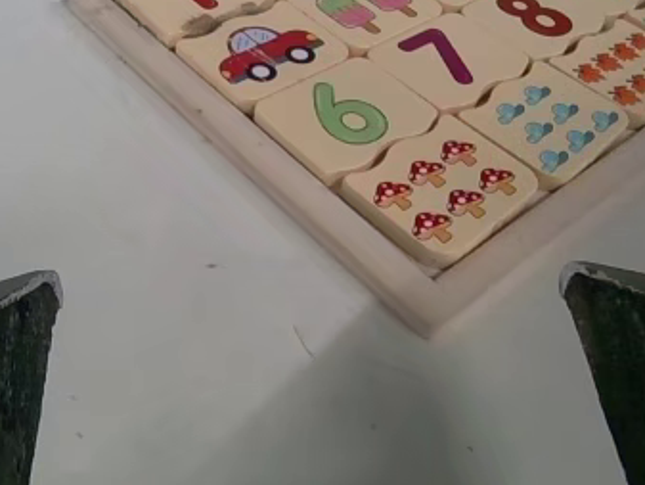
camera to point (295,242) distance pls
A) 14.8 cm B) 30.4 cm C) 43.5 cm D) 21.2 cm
A
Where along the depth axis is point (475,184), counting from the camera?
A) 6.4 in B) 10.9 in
A
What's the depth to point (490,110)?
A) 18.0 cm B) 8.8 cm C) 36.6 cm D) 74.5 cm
A
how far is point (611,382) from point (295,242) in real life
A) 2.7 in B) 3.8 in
A
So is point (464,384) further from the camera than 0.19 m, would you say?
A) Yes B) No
B
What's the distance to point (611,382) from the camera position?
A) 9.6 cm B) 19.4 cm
A
